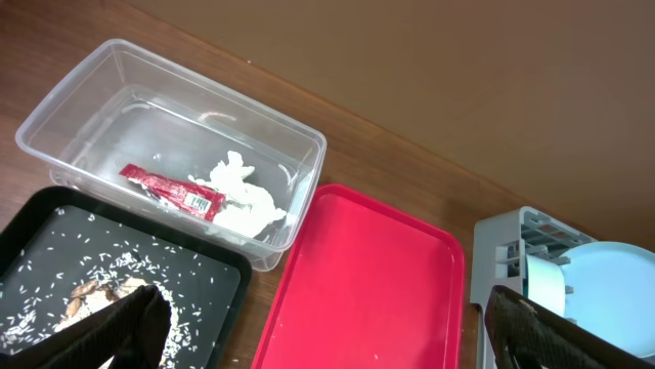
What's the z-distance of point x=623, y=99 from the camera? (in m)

In this image, the depth of point x=623, y=99 is roughly 0.495 m.

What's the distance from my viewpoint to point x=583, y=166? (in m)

Looking through the camera, point x=583, y=166 is about 0.619 m away.

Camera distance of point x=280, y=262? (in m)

In camera coordinates, point x=280, y=262 has a depth of 0.485 m.

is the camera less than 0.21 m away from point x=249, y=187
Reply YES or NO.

NO

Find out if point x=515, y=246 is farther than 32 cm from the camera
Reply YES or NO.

YES

